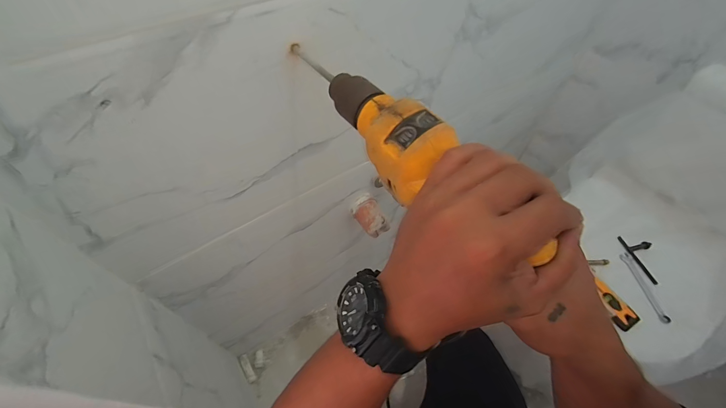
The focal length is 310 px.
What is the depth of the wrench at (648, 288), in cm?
62.2
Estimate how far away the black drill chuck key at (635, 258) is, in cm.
65.3
